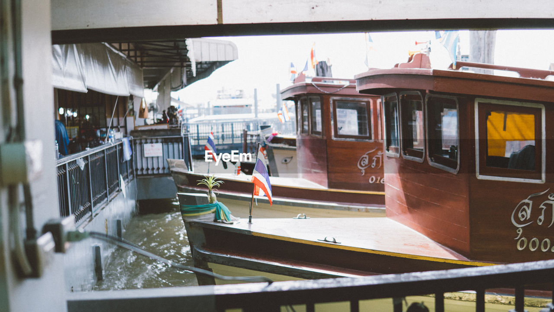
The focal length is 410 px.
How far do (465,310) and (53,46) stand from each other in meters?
5.78

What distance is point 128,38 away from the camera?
320 centimetres

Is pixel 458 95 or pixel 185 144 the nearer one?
pixel 458 95

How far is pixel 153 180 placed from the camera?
12945 mm

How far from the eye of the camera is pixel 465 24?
10.2 ft

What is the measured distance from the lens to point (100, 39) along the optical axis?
125 inches

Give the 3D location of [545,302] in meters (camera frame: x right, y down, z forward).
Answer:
(2.66, 1.45, 4.03)

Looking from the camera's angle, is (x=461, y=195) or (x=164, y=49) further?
(x=164, y=49)

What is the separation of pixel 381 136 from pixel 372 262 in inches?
162

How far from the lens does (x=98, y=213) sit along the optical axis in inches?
303

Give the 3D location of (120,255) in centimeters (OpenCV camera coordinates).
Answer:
(-324, 207, 842)

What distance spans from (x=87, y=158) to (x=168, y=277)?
2701 mm

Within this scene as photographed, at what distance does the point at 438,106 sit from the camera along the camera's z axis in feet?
15.9

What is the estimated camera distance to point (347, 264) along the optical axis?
15.4ft

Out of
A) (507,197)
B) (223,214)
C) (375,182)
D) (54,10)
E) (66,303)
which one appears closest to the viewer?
(66,303)

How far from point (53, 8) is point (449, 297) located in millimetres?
4437

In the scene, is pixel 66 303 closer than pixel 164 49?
Yes

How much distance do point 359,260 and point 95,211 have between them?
5312mm

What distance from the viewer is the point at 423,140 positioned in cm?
506

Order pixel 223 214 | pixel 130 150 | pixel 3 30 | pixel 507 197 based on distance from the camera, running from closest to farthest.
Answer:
pixel 3 30 < pixel 507 197 < pixel 223 214 < pixel 130 150

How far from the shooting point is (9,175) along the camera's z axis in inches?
48.0

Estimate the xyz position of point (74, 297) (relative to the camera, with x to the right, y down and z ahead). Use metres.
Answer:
(-0.80, 0.56, 1.60)

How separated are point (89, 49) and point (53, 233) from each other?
6.88 metres
